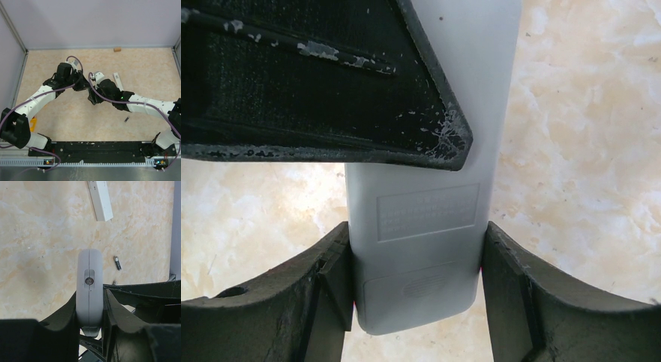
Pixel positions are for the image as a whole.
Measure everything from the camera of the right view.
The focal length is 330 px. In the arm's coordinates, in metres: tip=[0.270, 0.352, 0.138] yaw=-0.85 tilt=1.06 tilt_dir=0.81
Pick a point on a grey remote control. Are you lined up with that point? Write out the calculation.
Grey remote control: pixel (417, 227)
Spot straight below the gripper: (418, 228)
Gap right in the image ≈ 0.006 m
Gap up in the image ≈ -0.001 m
Image right, in the arm's axes = (cos(yaw), sin(yaw)) = (cos(-0.85), sin(-0.85)) = (0.660, -0.751)
Image up, in the arm's axes = (-sin(yaw), cos(yaw)) = (0.751, 0.660)
Move = gap right × image right + gap up × image up = 0.006 × (0.660, -0.751) + (-0.001) × (0.751, 0.660) = (0.003, -0.005) m
Goal = tip + move = (0.270, 0.352) + (0.003, -0.005) = (0.273, 0.347) m
Distance to move = √(0.003² + (-0.005)²) = 0.006 m
Lined up (within 0.02 m)? 0.006 < 0.02, so yes
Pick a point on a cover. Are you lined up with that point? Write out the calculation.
Cover: pixel (424, 290)
Spot straight below the gripper: (418, 228)
Gap right in the image ≈ 0.005 m
Gap up in the image ≈ -0.024 m
Image right, in the arm's axes = (cos(yaw), sin(yaw)) = (cos(-0.85), sin(-0.85)) = (0.660, -0.751)
Image up, in the arm's axes = (-sin(yaw), cos(yaw)) = (0.751, 0.660)
Move = gap right × image right + gap up × image up = 0.005 × (0.660, -0.751) + (-0.024) × (0.751, 0.660) = (-0.015, -0.020) m
Goal = tip + move = (0.270, 0.352) + (-0.015, -0.020) = (0.255, 0.332) m
Distance to move = √((-0.015)² + (-0.020)²) = 0.025 m
Lined up (within 0.02 m)? 0.025 ≥ 0.02, so no
